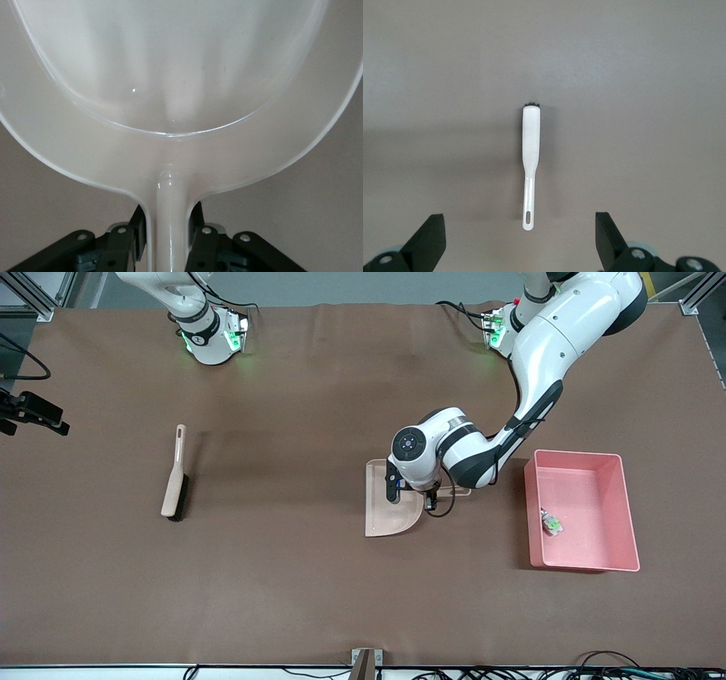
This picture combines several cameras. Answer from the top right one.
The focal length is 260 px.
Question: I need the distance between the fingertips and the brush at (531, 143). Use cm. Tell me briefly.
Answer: My estimate: 40.6 cm.

